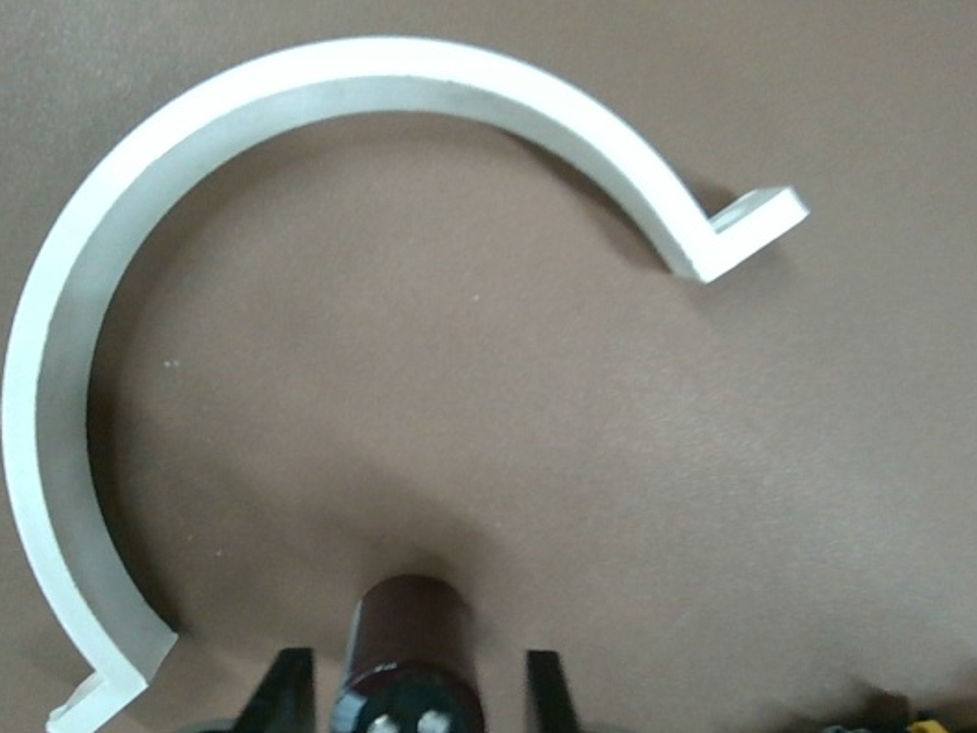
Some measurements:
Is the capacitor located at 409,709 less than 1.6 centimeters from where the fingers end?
no

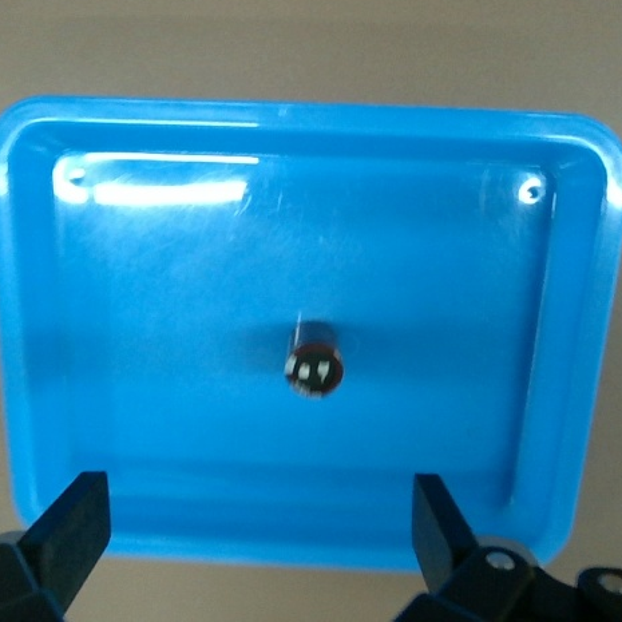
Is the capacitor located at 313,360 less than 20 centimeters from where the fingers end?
yes

